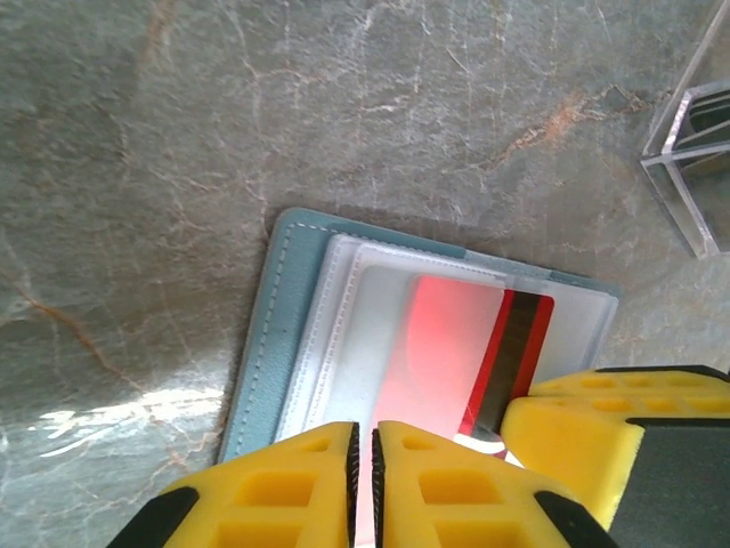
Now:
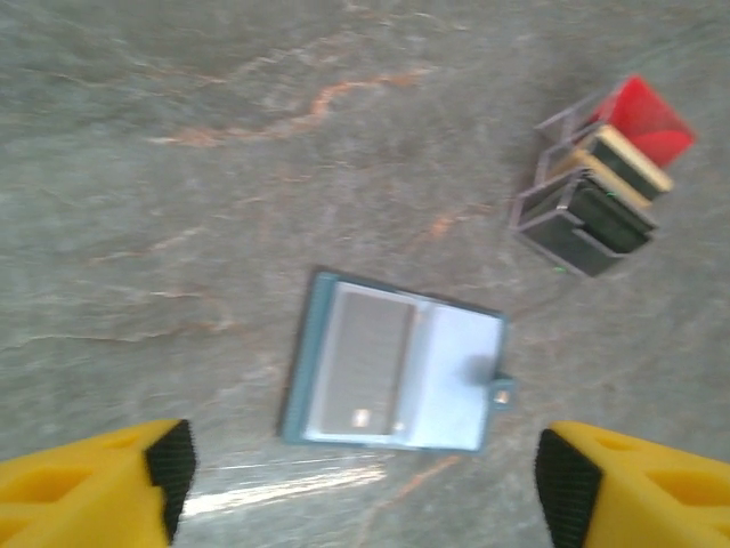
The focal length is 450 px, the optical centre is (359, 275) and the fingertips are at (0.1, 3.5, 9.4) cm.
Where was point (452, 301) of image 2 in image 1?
[553, 271]
